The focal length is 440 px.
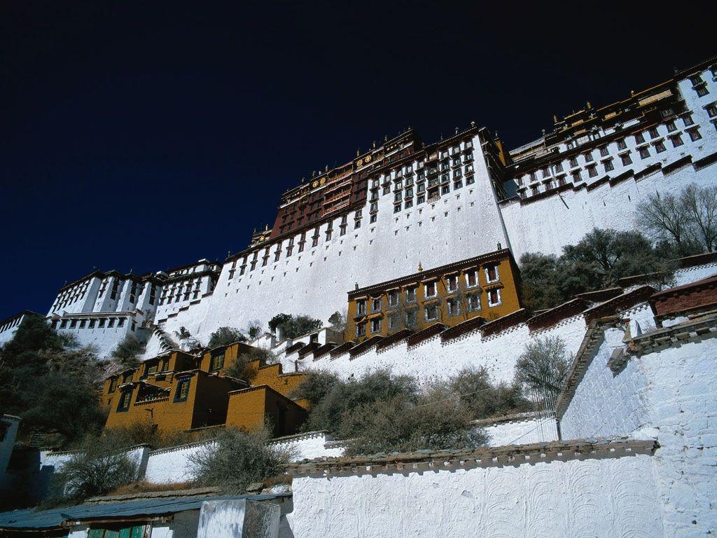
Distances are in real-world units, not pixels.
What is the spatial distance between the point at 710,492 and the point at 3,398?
42.4 metres

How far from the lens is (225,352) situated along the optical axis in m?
29.5

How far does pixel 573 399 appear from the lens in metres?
9.84

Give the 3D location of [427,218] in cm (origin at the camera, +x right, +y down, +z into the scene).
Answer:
(592, -429, 3769)

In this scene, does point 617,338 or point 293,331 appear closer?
point 617,338

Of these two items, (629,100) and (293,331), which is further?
(629,100)

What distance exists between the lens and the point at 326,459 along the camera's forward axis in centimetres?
853

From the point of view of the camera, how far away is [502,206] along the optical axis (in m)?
34.7

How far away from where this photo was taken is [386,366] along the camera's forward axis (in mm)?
20578

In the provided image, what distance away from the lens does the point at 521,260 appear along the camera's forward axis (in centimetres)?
2902

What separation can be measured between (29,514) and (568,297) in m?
23.9

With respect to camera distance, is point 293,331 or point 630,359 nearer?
point 630,359

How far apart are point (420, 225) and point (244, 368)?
61.9 ft

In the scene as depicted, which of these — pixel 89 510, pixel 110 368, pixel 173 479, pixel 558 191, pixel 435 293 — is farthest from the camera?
pixel 110 368

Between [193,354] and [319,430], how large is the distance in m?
20.4

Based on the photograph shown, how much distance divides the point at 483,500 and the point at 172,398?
1981 cm

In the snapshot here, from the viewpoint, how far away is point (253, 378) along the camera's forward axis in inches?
1052

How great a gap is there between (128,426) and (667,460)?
2438cm

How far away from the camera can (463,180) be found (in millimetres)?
37812

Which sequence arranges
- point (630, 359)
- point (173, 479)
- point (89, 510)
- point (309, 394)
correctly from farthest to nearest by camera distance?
point (309, 394), point (173, 479), point (89, 510), point (630, 359)

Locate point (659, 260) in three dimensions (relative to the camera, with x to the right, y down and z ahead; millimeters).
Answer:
(14698, -393, 21422)

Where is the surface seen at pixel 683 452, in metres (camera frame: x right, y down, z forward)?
(4.03, 2.28, 5.45)

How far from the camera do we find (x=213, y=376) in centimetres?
2312
